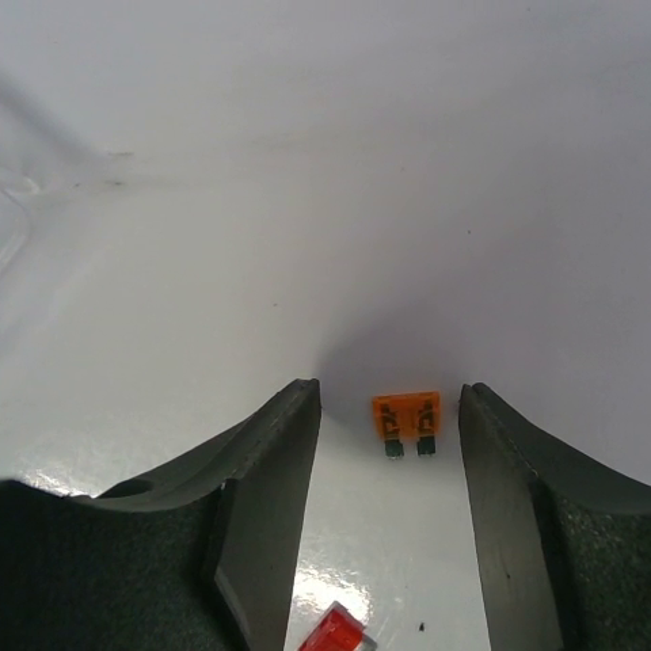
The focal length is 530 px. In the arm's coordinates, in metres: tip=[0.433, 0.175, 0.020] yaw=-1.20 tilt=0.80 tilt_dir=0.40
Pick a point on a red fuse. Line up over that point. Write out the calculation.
Red fuse: at (338, 631)
Going straight down, the gripper lands at: (379, 390)
Error right in the picture ≈ -0.014 m
Error up in the picture ≈ -0.075 m
Picture right, in the arm's axes = (cos(yaw), sin(yaw)) = (cos(-1.20), sin(-1.20)) = (0.362, -0.932)
Picture up, in the arm's axes = (-sin(yaw), cos(yaw)) = (0.932, 0.362)
Move = error right · picture right + error up · picture up = -0.014 · (0.362, -0.932) + (-0.075) · (0.932, 0.362) = (-0.075, -0.014) m
Target = tip + move = (0.433, 0.175) + (-0.075, -0.014) = (0.358, 0.161) m
Length of the move = √((-0.075)² + (-0.014)²) = 0.076 m
Lined up before moving (within 0.02 m)? 0.076 ≥ 0.02, so no
